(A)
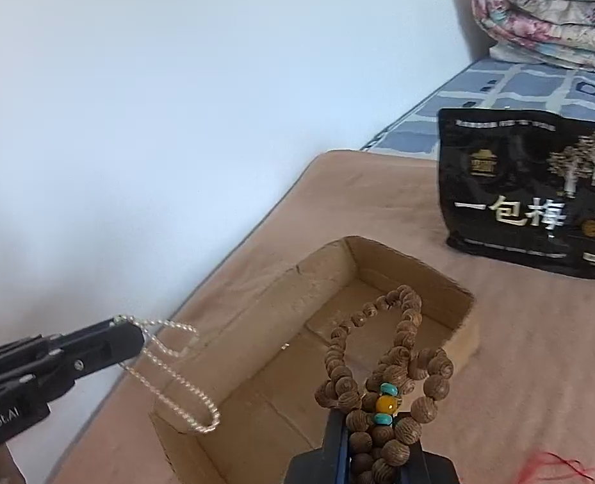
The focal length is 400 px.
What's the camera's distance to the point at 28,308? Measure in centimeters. 39.0
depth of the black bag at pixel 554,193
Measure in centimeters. 31.5
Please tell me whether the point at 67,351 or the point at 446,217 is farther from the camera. point at 446,217
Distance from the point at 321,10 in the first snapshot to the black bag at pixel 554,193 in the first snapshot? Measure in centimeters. 49.8
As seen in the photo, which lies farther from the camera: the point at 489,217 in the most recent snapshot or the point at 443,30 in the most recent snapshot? point at 443,30 in the most recent snapshot
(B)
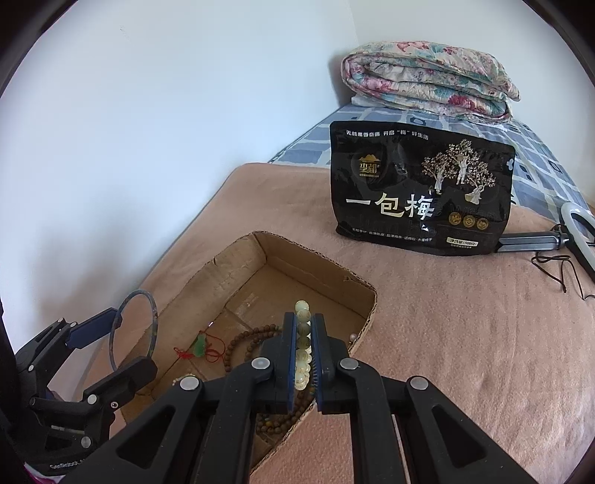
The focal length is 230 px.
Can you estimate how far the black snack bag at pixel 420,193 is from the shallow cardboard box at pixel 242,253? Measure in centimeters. 22.5
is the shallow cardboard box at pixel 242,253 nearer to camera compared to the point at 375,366 Nope.
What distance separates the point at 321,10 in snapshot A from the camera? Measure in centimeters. 59.9
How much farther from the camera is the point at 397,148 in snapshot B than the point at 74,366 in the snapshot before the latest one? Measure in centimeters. 6.3
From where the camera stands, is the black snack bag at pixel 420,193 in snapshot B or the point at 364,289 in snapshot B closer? point at 364,289 in snapshot B
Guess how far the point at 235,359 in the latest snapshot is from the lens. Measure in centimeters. 22.6
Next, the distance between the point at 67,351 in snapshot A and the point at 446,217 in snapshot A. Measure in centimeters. 36.3
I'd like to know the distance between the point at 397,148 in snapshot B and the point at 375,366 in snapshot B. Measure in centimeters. 23.5
